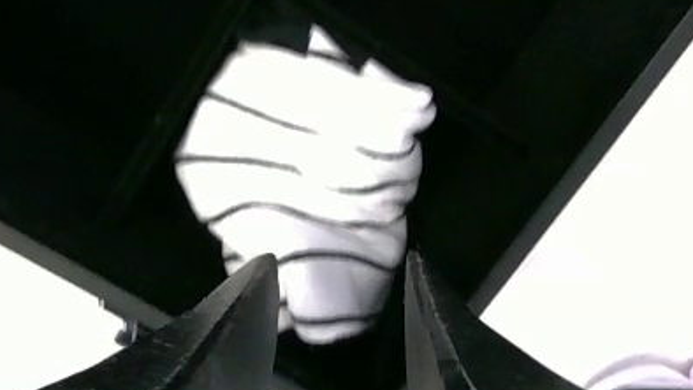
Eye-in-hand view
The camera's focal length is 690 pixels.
**Question:** Please report the left/right offset of the black box near 0,158 from the gripper. (in centimeters)
**Answer:** left 8.6

**Question:** How far must the jaws travel forward to reach the level of the black box near 0,158 in centimeters? Leave out the unit.
**Answer:** 3.3

